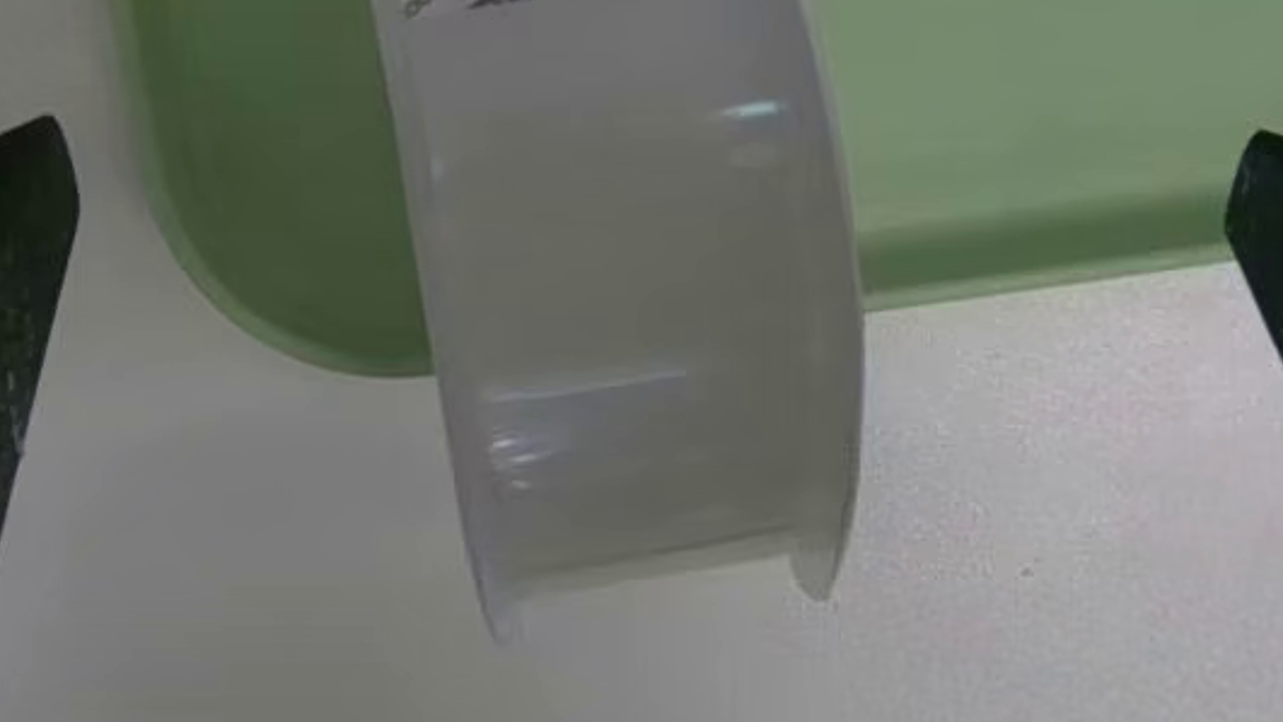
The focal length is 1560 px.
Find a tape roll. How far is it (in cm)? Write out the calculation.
Pixel: (600, 71)
Opposite edges: (402, 161), (821, 86)
Apparent span = √((821 - 402)² + (161 - 86)²) = 426 px
True span ≈ 3.4 cm
Depth = focal length · true span / apparent span = 1560 · 3.4 / 426 = 12.5 cm
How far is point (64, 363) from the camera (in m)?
0.235
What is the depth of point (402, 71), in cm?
12.5
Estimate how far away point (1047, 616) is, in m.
0.246
